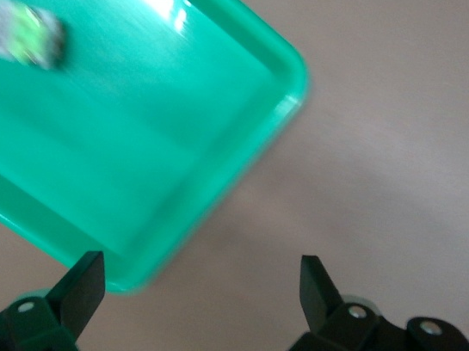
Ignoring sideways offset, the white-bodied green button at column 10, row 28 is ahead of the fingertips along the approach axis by 7.7 cm.
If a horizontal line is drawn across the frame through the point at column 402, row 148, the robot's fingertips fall below it.
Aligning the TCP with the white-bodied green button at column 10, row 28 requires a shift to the left.
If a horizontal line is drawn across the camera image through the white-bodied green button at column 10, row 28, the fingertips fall below it.
